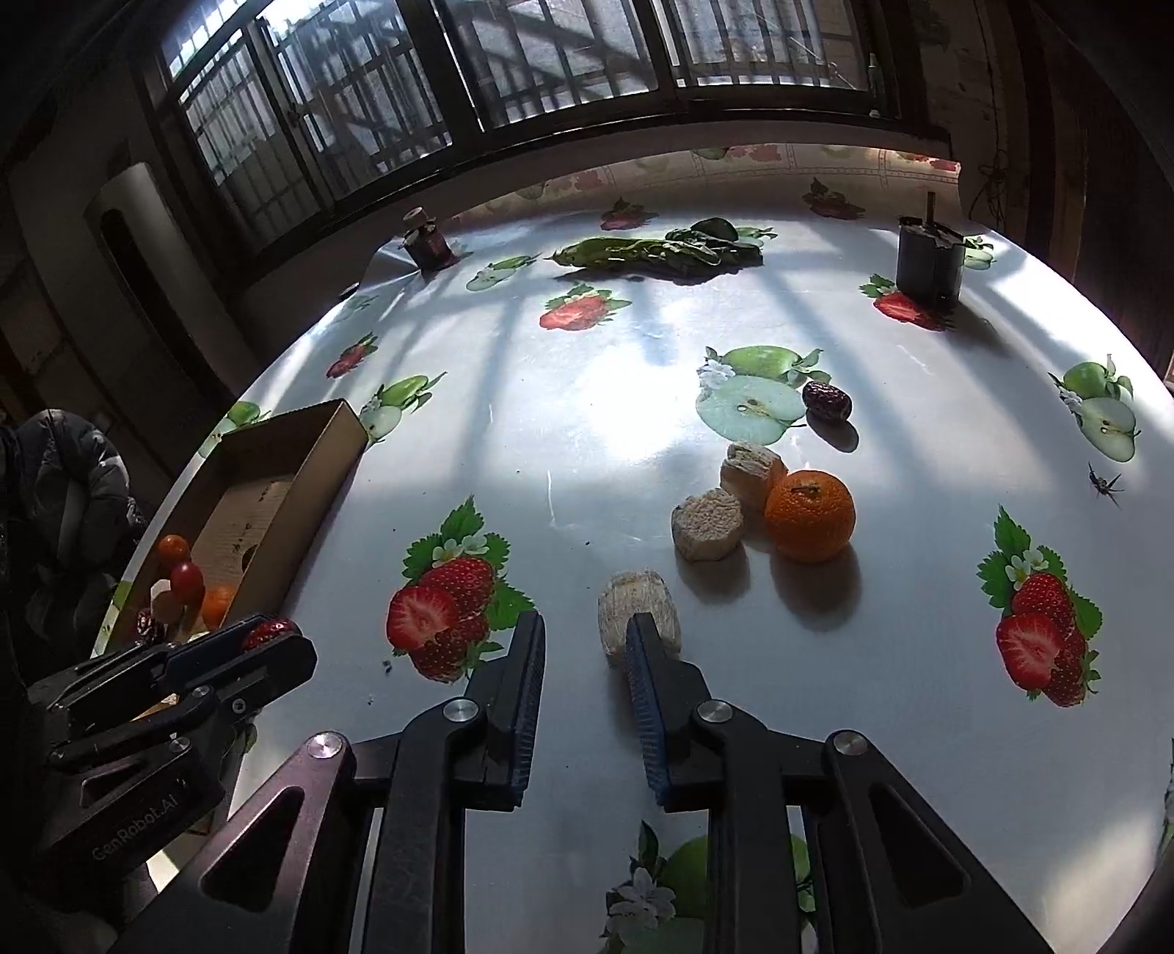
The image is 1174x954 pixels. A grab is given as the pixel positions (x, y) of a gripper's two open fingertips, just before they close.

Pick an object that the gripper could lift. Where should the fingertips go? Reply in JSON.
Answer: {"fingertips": [[646, 539], [768, 531]]}

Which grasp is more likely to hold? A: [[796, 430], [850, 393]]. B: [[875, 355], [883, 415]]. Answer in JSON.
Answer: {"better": "A", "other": "misses"}

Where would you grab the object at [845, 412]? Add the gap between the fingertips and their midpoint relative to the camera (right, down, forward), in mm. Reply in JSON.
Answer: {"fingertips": [[813, 447], [833, 380]], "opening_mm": 56, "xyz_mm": [122, -48, 199]}

